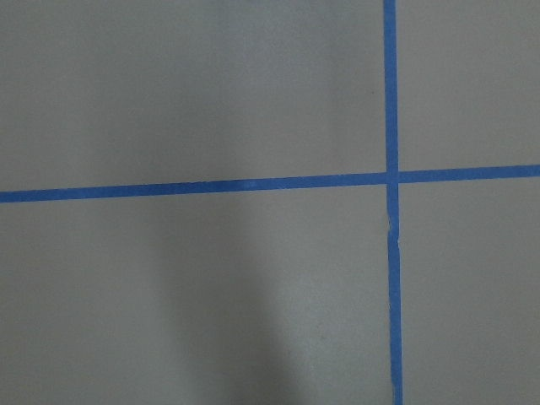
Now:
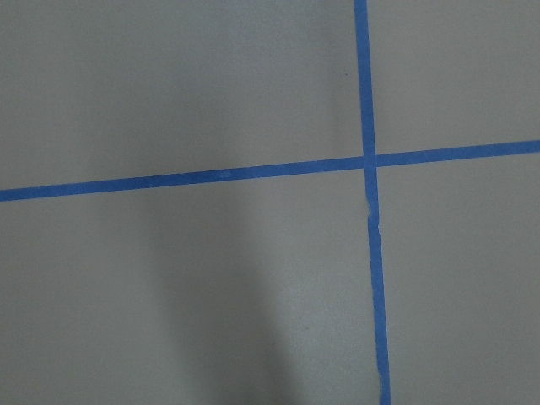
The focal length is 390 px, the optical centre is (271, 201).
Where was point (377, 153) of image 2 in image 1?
[400, 169]
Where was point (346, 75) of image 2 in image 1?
[372, 93]
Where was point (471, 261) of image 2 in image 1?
[486, 279]
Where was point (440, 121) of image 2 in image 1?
[461, 141]
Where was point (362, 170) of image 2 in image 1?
[384, 185]
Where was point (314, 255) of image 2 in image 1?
[333, 266]
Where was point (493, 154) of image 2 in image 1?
[512, 176]
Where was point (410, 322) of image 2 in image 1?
[425, 336]
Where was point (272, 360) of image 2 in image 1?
[288, 368]
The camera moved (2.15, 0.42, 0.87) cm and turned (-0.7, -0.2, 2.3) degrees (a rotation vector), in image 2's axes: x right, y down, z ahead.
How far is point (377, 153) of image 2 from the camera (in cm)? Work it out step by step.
Same point in image 1: (400, 169)
Lens distortion: small
With the camera's turn undone = (400, 169) rotated by (0.7, 0.2, -2.3) degrees = (400, 159)
Disparity in x = 400 - 377 = 23 px
Pixels from centre = 400 - 271 = 129 px
Depth = (focal length * move right - pixels from centre * move ahead) / disparity = (390 * 2.15 - 129 * 0.87) / 23 = (838.5 - 112.23) / 23 = 726.27 / 23 = 31.6 cm
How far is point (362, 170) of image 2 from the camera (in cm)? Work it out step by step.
Same point in image 1: (384, 185)
Lens distortion: small
With the camera's turn undone = (384, 185) rotated by (0.7, 0.2, -2.3) degrees = (385, 176)
Disparity in x = 385 - 362 = 23 px
Pixels from centre = 385 - 271 = 114 px
Depth = (focal length * move right - pixels from centre * move ahead) / disparity = (390 * 2.15 - 114 * 0.87) / 23 = (838.5 - 99.18) / 23 = 739.32 / 23 = 32.1 cm
